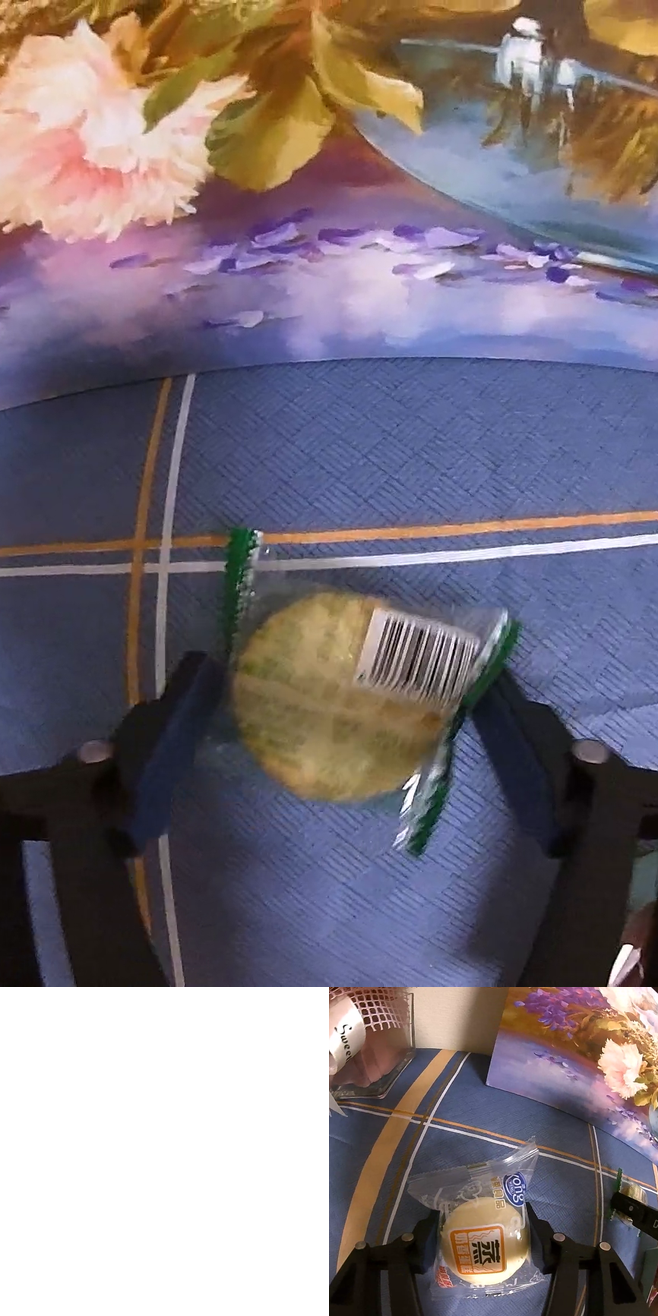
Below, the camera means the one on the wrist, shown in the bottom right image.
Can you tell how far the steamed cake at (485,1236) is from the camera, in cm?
7.9 centimetres
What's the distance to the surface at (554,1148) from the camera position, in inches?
6.6 inches
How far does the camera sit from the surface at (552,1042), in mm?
137 millimetres
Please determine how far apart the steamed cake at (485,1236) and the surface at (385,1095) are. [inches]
7.4 inches
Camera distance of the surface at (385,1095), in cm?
16.0 centimetres
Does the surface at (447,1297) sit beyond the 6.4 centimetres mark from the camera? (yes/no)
yes
